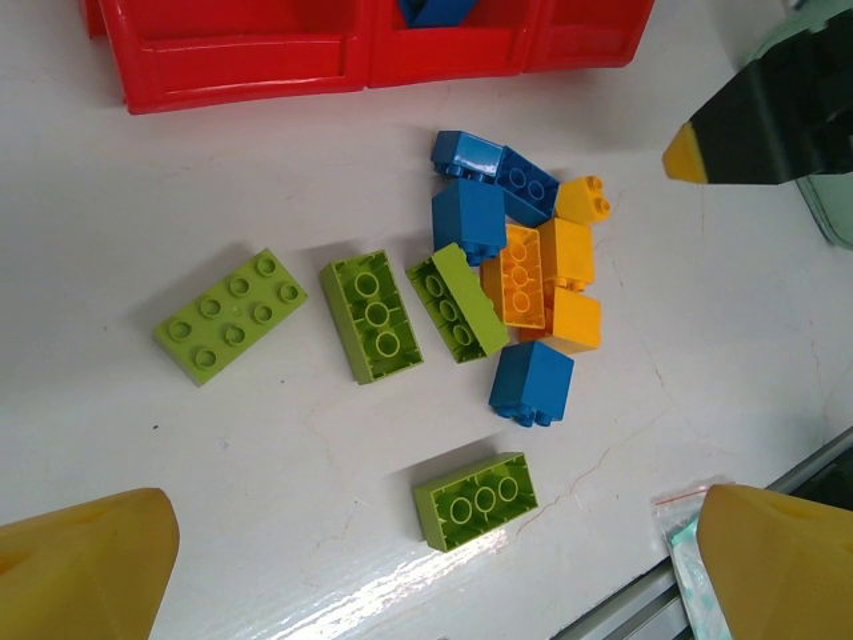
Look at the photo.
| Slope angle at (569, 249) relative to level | 2 deg |
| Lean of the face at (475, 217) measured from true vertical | 89 deg |
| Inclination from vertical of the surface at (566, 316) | 89 deg |
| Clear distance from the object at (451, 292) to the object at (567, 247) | 2 inches |
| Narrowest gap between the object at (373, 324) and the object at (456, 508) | 2 inches |
